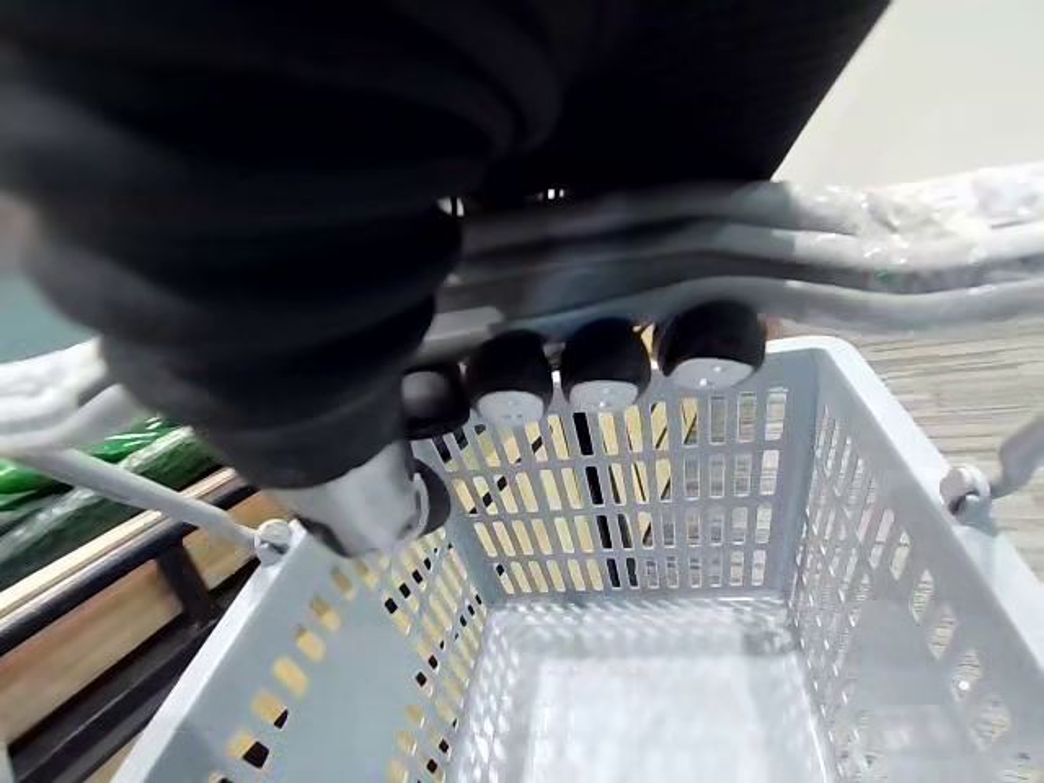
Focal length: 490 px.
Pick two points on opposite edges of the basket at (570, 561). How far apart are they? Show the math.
Actual size ≈ 23.8 cm
Opposite edges: (279, 561), (1021, 561)
Size in pixels = 1021 - 279 = 742 px
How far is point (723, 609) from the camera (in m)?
0.351
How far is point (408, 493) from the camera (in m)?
0.089
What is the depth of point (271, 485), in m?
0.072
